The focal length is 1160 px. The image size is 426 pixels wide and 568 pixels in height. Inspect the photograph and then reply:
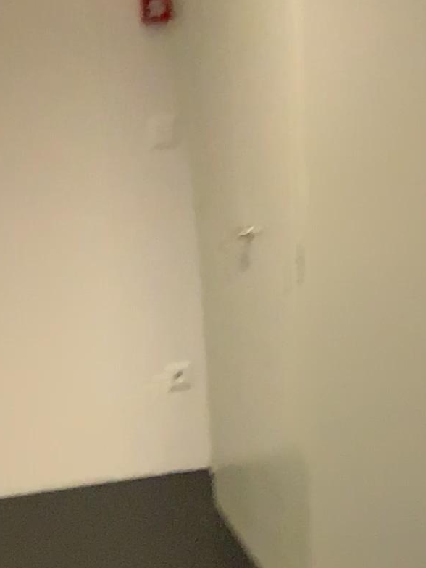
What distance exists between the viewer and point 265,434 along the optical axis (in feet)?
9.27

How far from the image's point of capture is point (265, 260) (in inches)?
107

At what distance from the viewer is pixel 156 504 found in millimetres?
3759

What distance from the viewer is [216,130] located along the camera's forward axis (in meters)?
2.98

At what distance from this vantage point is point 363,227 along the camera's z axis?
254cm

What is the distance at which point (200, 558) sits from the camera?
3.31m

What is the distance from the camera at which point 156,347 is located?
3.88 metres

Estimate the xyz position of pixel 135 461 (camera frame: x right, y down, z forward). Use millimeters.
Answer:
(-267, 607, 3927)

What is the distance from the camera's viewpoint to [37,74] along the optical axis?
143 inches

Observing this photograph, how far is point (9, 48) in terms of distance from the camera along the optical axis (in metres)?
3.58
